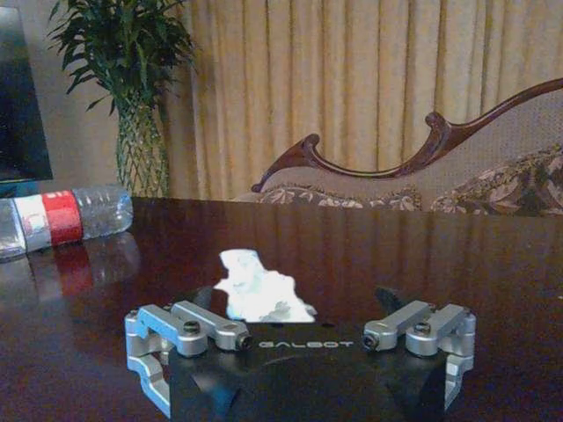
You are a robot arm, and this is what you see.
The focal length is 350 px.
- Quick one: depth of the spot at <491, 182>?
- 1.25 m.
- Looking at this photo, what's the depth of the spot at <493, 158>?
- 1.38 m.
- Next, the distance between the spot at <166, 102> and the spot at <491, 182>.
- 2.25 m.
- Depth ordering question: the spot at <497, 129> in front of the spot at <166, 102> relative to the camera? Yes or no?
- Yes.
- what depth is the spot at <90, 311> at
- 0.25 m.
